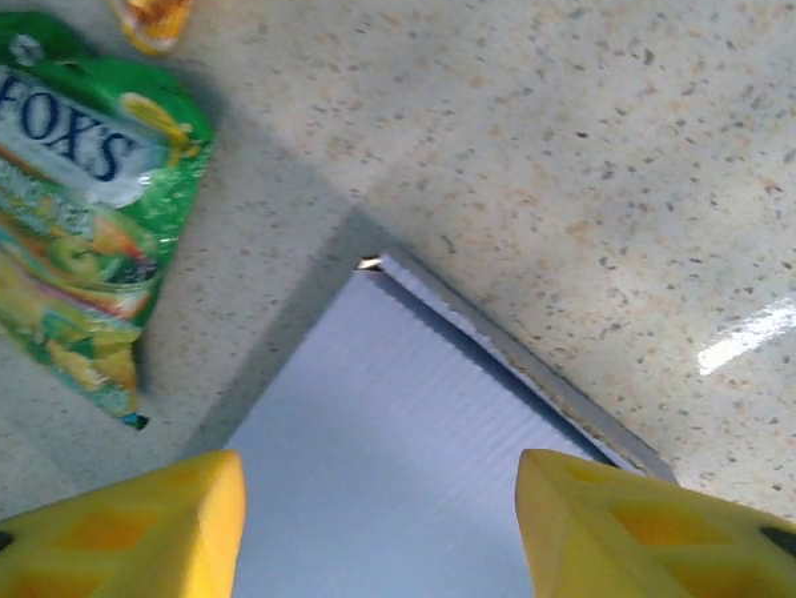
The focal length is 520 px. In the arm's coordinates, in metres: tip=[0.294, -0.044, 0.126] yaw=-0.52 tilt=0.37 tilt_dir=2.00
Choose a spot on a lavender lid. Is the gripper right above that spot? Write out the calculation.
Lavender lid: pixel (397, 465)
Going straight down, the gripper lands at: (456, 329)
Error right in the picture ~ -0.022 m
Error up in the picture ~ -0.055 m
Picture right, in the arm's axes = (cos(yaw), sin(yaw)) = (cos(-0.52), sin(-0.52)) = (0.868, -0.497)
Picture up, in the arm's axes = (-sin(yaw), cos(yaw)) = (0.497, 0.868)
Move = error right * picture right + error up * picture up = -0.022 * (0.868, -0.497) + (-0.055) * (0.497, 0.868) = (-0.046, -0.037) m
Goal = tip + move = (0.294, -0.044) + (-0.046, -0.037) = (0.248, -0.081) m
Length of the move = sqrt((-0.046)**2 + (-0.037)**2) = 0.059 m
Lined up (within 0.02 m)? 0.059 >= 0.02, so no
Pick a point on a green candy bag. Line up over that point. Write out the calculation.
Green candy bag: pixel (64, 212)
Going straight down, the gripper lands at: (456, 329)
Error right in the picture ~ -0.153 m
Error up in the picture ~ 0.037 m
Picture right, in the arm's axes = (cos(yaw), sin(yaw)) = (cos(-0.52), sin(-0.52)) = (0.868, -0.497)
Picture up, in the arm's axes = (-sin(yaw), cos(yaw)) = (0.497, 0.868)
Move = error right * picture right + error up * picture up = -0.153 * (0.868, -0.497) + 0.037 * (0.497, 0.868) = (-0.114, 0.108) m
Goal = tip + move = (0.294, -0.044) + (-0.114, 0.108) = (0.180, 0.064) m
Length of the move = sqrt((-0.114)**2 + 0.108**2) = 0.157 m
Already lined up (within 0.02 m)? 0.157 >= 0.02, so no
